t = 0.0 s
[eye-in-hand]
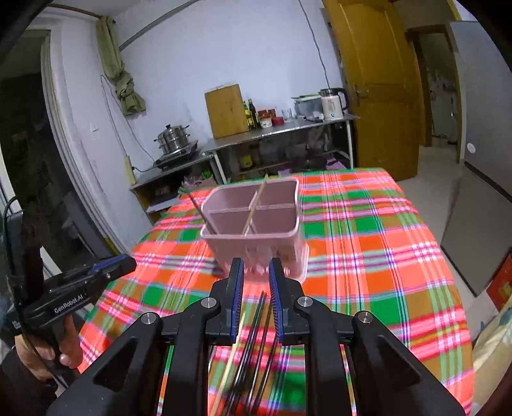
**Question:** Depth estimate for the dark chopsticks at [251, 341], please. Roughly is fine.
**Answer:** ~0.2 m.

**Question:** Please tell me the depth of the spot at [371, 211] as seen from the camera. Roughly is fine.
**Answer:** ~0.4 m.

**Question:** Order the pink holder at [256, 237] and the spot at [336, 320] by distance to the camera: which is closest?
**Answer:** The spot at [336, 320].

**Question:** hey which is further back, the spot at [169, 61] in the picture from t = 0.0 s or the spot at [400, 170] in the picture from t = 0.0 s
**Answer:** The spot at [400, 170] in the picture from t = 0.0 s.

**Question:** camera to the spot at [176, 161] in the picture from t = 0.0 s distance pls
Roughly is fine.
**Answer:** ~1.3 m.

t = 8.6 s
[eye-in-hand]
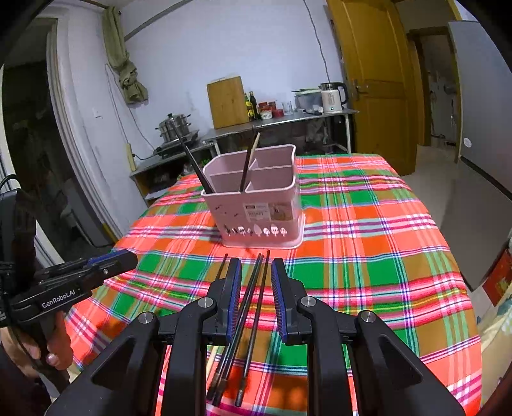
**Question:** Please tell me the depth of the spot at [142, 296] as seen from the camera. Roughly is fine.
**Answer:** ~0.3 m.

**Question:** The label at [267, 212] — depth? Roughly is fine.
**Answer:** ~0.3 m.

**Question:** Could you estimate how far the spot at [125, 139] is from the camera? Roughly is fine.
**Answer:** ~1.3 m.

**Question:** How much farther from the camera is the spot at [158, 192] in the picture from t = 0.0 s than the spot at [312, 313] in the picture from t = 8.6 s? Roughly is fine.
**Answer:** 1.5 m.

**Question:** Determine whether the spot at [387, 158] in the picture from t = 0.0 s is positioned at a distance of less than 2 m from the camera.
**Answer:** Yes.

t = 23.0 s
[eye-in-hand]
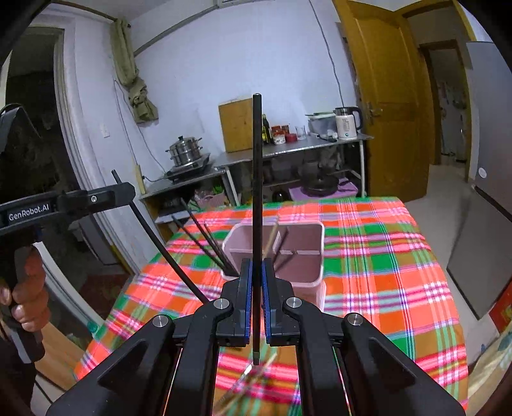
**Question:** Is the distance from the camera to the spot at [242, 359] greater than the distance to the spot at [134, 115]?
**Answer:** No.

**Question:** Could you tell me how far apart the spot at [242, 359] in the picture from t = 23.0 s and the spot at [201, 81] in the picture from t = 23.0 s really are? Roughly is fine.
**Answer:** ~1.9 m.

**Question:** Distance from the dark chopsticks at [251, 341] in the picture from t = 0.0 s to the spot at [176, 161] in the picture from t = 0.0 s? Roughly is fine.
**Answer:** ~1.4 m.

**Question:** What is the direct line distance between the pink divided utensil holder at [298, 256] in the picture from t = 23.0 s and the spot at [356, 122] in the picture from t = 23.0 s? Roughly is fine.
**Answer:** ~1.3 m.

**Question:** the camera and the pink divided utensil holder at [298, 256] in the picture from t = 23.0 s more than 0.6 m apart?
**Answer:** No.

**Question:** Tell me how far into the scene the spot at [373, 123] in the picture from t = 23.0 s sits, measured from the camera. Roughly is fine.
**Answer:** ~1.2 m.

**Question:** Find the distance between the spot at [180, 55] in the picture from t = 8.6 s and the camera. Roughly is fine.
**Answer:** ~1.2 m.

